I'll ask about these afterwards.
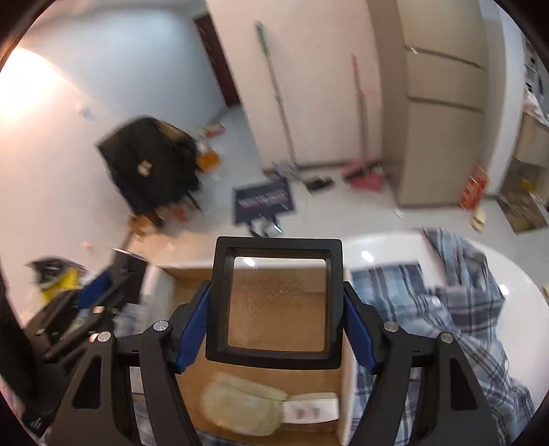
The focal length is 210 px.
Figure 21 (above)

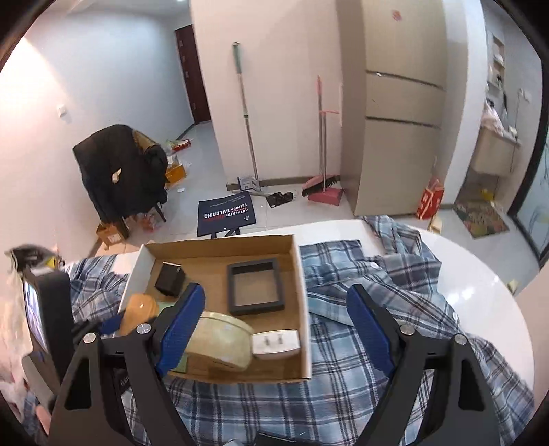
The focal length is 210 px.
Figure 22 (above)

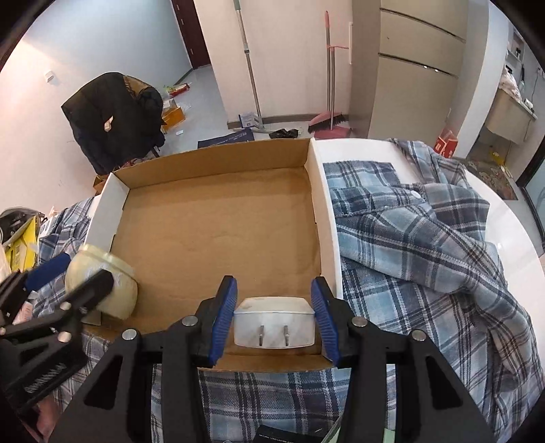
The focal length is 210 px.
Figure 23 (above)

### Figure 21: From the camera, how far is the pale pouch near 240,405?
4.6in

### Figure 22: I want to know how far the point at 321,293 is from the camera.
10.1in

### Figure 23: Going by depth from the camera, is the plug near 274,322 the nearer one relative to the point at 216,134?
Yep

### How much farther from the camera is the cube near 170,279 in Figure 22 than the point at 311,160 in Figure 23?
3.0in

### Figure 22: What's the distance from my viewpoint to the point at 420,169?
41.3in

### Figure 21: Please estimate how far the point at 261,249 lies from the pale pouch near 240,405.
4.8in

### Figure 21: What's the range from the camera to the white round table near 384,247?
10.1in

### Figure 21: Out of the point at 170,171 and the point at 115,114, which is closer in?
The point at 170,171

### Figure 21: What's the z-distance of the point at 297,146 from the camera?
57.4in

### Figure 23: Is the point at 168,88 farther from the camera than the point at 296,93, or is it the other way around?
The point at 168,88

